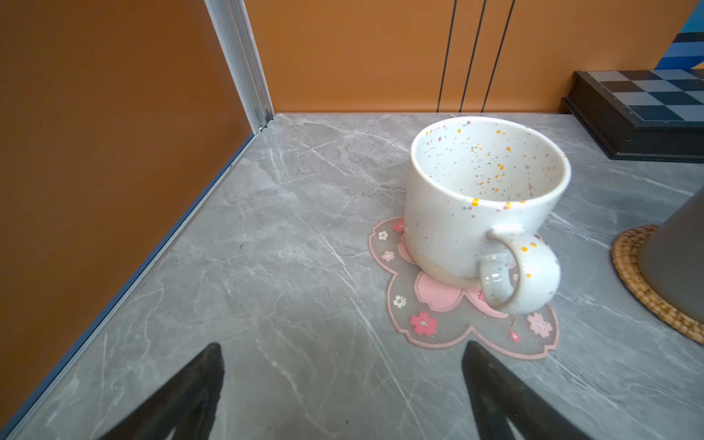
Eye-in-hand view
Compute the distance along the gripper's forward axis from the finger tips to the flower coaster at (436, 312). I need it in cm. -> 7.6
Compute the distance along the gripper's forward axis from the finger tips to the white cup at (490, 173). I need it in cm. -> 13.1
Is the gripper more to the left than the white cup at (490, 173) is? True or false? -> True.
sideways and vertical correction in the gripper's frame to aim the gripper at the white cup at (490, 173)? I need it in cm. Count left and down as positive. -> -12.2, -2.7
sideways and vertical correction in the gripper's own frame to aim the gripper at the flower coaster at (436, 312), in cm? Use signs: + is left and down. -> -7.3, 5.9
